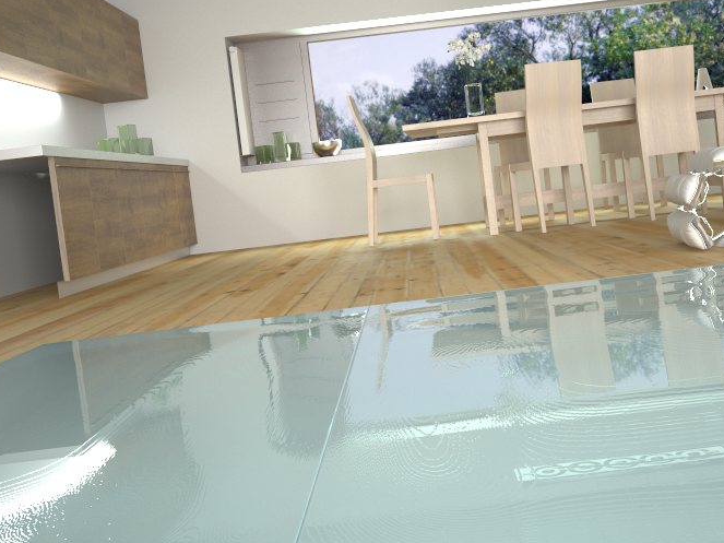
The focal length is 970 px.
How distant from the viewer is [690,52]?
5.60 metres

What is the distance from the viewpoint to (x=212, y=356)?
8.56 feet

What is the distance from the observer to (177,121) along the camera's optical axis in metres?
8.22

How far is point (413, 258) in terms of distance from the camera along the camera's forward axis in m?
5.06

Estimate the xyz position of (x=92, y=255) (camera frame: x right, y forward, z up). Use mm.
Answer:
(-1532, 5626, 97)

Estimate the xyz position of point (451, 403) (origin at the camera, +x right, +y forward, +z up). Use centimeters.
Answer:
(16, 173, -23)

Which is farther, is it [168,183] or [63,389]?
[168,183]

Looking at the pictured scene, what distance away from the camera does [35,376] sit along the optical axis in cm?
266

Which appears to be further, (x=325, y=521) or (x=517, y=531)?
(x=325, y=521)

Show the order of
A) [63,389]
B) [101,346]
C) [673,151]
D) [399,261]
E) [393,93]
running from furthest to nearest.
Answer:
[393,93], [673,151], [399,261], [101,346], [63,389]

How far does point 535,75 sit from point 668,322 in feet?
12.1

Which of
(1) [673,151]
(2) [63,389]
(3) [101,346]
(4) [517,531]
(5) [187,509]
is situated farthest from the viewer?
(1) [673,151]

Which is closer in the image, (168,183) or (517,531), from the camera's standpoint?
(517,531)

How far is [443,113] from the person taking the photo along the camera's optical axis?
853cm

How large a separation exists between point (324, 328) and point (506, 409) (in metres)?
1.29

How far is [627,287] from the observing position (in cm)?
293

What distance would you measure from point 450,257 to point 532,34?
426cm

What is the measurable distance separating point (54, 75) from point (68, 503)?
5.42m

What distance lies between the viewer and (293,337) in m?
2.78

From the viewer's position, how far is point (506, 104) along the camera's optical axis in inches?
295

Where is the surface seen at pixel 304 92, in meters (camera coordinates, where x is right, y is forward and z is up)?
(-0.51, 8.51, 1.58)

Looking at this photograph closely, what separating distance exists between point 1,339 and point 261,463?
245 cm

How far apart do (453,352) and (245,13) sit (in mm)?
6452
